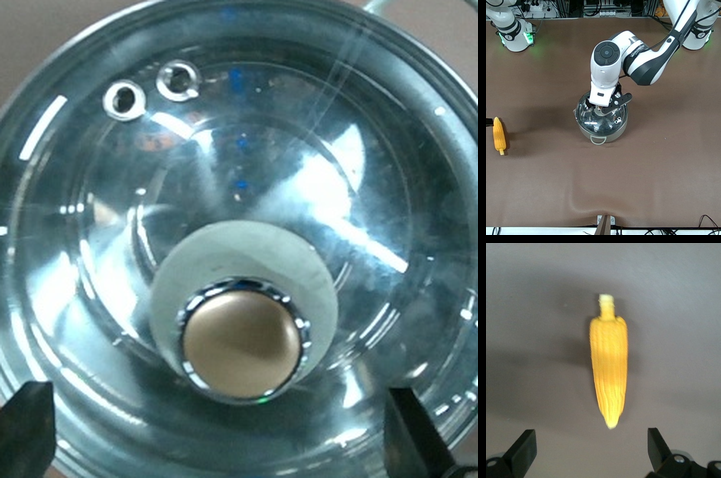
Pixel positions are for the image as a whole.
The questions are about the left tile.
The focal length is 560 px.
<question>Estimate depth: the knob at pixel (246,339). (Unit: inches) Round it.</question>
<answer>7 in</answer>
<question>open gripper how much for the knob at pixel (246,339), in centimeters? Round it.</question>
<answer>4 cm</answer>
